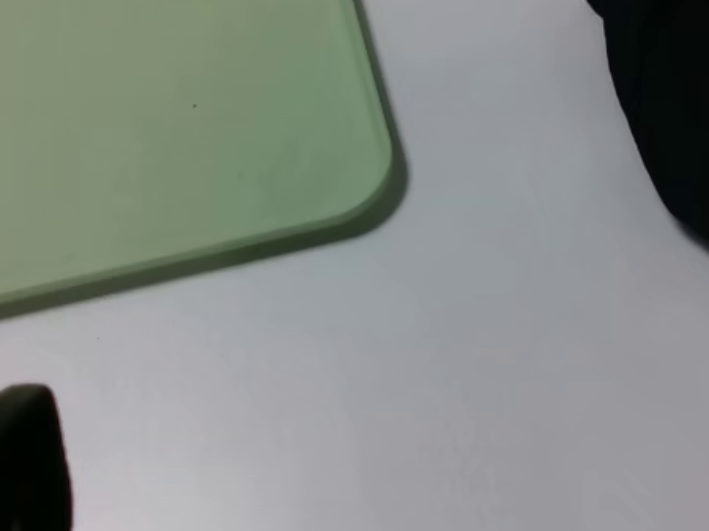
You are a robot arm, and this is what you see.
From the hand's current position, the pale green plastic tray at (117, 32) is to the left.
